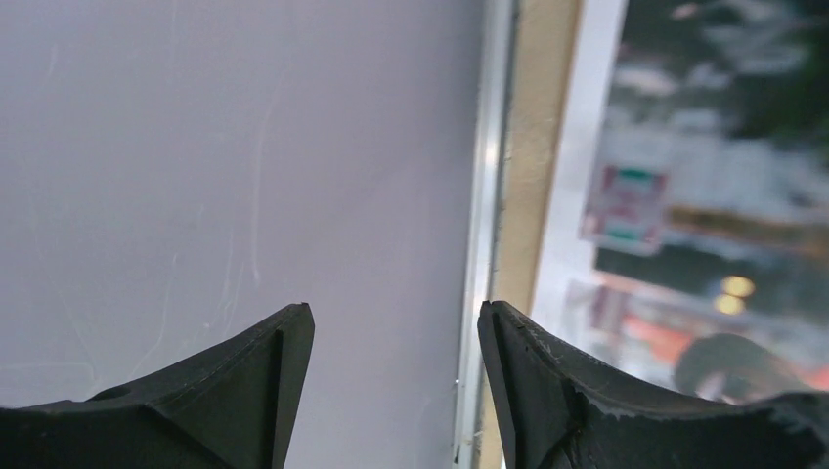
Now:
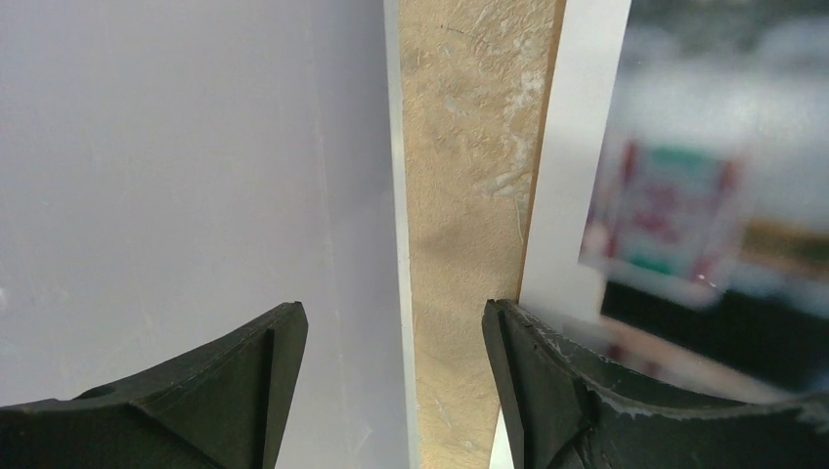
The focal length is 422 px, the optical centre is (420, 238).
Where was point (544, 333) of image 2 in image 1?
on the gripper
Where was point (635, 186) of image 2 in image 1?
[612, 191]
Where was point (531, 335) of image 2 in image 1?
on the gripper
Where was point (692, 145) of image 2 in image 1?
[642, 168]
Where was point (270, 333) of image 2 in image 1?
on the gripper
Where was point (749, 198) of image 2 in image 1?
[671, 196]
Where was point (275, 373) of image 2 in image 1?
on the gripper
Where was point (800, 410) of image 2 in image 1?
on the gripper
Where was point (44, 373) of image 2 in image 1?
hidden
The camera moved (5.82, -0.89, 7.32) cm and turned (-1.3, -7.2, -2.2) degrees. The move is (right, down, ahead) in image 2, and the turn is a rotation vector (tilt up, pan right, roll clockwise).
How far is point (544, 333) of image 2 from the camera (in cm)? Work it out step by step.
Match in image 1: it moves with the camera, so can't triangulate
Estimated depth ≈ 10.7 cm
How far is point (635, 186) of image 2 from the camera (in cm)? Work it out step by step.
Match in image 1: (612, 191)
Lens distortion: small
With the camera's turn undone = (612, 191) rotated by (1.3, 7.2, 2.2) degrees = (683, 187)
Parallax in x = 683 - 635 = 48 px
Pixels from centre = 683 - 420 = 263 px
Depth = (focal length * move right - pixels from centre * move ahead) / parallax = (422 * 5.82 - 263 * 7.32) / 48 = (2456.04 - 1925.16) / 48 = 530.88 / 48 = 11.1 cm
